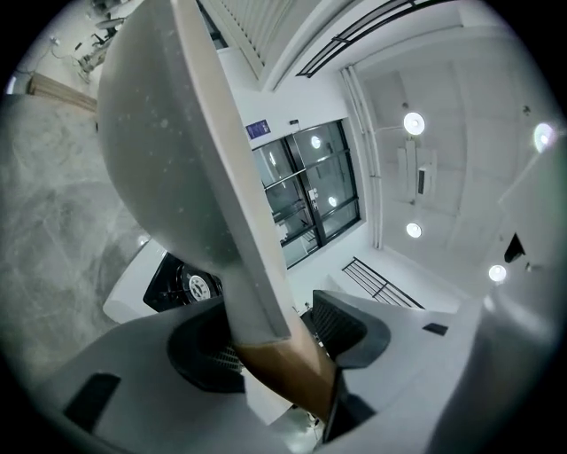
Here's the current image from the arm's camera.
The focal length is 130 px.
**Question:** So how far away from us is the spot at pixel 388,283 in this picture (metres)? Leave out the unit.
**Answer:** 3.35

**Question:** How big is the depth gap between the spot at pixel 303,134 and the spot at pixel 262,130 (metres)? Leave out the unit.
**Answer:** 0.57

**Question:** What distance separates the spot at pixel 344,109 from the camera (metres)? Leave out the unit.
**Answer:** 2.58

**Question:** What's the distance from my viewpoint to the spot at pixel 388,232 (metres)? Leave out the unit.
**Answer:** 3.99

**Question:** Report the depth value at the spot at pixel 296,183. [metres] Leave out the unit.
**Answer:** 3.17

